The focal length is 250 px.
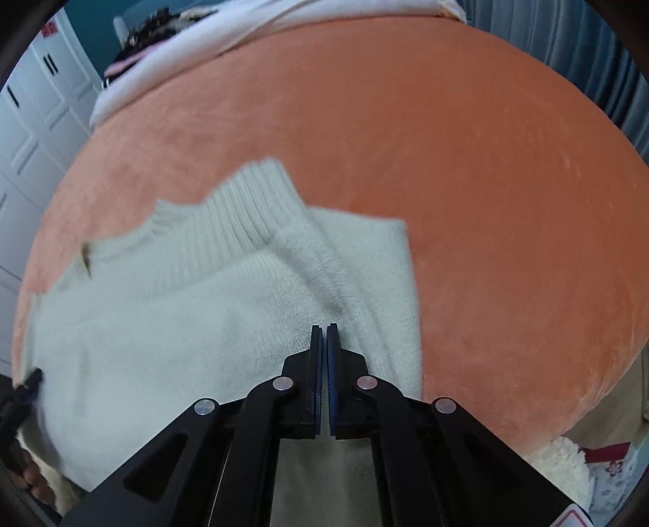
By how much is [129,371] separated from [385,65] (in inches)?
17.38

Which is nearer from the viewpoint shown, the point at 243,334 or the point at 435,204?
the point at 243,334

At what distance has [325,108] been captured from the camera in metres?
0.210

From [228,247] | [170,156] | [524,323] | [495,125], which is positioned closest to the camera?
[524,323]

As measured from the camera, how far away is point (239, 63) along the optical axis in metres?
0.366

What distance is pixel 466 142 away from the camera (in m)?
0.166

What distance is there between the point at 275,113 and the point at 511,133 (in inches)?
9.59

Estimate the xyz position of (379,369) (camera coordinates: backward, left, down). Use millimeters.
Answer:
(-104, -24, 43)

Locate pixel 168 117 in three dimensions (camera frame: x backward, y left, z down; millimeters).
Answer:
(-301, 263, -260)

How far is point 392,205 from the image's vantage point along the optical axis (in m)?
0.148

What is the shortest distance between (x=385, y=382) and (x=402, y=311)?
0.155 feet

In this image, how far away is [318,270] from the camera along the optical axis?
125mm

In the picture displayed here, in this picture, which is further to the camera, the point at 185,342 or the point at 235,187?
the point at 235,187

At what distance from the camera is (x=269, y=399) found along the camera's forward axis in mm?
69

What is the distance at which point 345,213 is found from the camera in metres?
0.147

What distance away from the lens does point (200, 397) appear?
0.371 ft

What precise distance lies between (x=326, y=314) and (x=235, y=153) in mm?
172

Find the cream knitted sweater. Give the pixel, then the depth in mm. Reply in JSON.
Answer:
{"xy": [170, 345], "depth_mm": 130}
